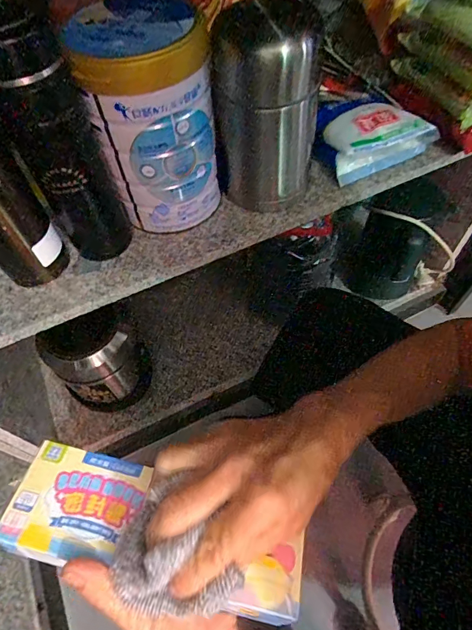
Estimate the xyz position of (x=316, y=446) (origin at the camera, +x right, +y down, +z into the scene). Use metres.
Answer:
(0.051, 0.083, 0.250)

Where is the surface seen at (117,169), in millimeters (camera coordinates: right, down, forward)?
(-119, -145, 395)

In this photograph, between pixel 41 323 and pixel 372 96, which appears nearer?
pixel 41 323

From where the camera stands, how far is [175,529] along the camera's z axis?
22.2 centimetres

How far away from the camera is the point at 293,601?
246 millimetres

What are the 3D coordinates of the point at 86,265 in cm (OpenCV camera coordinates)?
(-16.6, -5.5, 44.0)

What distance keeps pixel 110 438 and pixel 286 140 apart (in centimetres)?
57.3

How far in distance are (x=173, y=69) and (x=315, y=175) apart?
226mm

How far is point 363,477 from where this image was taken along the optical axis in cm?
69.1

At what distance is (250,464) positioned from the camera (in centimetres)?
22.8

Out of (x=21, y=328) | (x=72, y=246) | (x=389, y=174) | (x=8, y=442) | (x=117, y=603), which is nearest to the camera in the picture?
(x=117, y=603)

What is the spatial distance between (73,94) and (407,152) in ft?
1.242

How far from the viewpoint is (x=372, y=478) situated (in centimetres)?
68.1

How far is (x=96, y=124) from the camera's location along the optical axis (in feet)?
1.171

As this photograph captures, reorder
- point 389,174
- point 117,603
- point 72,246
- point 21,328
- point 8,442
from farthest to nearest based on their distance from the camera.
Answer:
1. point 8,442
2. point 389,174
3. point 72,246
4. point 21,328
5. point 117,603

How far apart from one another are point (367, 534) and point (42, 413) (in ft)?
1.897

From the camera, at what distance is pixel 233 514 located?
8.66 inches

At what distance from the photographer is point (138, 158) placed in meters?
0.373

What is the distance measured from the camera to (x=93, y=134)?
1.202 ft

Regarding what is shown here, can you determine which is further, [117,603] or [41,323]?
[41,323]

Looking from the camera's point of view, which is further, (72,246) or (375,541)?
(375,541)

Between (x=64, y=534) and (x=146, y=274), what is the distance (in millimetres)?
254

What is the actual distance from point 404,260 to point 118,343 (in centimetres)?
53.3
